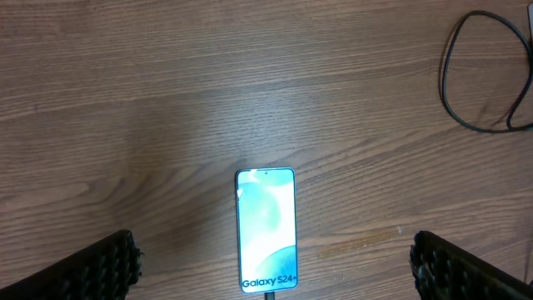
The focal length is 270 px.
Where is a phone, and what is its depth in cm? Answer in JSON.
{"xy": [265, 188], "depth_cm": 34.2}
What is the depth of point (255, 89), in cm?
34.9
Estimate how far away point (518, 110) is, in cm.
42.9
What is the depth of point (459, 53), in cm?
40.8
